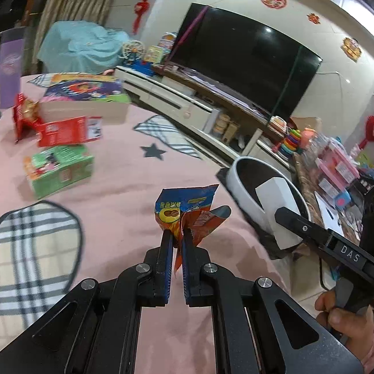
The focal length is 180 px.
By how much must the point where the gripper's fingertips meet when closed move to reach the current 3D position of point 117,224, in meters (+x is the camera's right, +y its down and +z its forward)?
(-0.065, 0.004, 0.046)

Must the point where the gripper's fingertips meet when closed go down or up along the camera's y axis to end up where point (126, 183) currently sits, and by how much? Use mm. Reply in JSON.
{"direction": "up", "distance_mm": 40}

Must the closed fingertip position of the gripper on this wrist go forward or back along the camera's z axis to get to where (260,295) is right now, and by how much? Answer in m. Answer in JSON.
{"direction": "back", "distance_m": 0.074}

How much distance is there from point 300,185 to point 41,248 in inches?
30.27

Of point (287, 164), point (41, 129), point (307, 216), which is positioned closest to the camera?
point (41, 129)

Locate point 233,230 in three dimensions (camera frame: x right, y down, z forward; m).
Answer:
(0.065, 0.060, 0.234)

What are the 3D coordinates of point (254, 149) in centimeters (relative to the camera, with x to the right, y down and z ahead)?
(49.7, -27.7, 121.8)

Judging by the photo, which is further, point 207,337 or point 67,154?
point 67,154

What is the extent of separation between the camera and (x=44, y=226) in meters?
0.132

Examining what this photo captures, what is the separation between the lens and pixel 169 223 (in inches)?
4.39

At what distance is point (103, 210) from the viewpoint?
181 mm

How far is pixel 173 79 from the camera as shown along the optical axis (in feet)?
4.240

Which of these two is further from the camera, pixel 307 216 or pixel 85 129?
pixel 307 216

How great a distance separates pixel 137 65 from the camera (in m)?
1.423

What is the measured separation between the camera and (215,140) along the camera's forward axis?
1.353 meters

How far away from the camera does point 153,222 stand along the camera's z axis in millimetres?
197

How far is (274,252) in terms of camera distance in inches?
9.68

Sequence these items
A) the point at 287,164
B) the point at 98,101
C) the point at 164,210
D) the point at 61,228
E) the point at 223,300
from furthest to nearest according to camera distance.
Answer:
the point at 287,164, the point at 98,101, the point at 61,228, the point at 164,210, the point at 223,300

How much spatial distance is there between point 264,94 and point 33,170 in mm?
1453

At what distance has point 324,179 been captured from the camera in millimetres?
597

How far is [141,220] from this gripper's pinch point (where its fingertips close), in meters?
0.076

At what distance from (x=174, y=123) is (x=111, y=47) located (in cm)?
111.0

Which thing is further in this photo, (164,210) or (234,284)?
(164,210)

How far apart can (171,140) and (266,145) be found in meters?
1.080

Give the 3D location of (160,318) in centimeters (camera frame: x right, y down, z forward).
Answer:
(-2.1, 11.8, 12.6)

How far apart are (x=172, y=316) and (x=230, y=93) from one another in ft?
4.872

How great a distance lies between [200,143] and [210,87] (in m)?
0.480
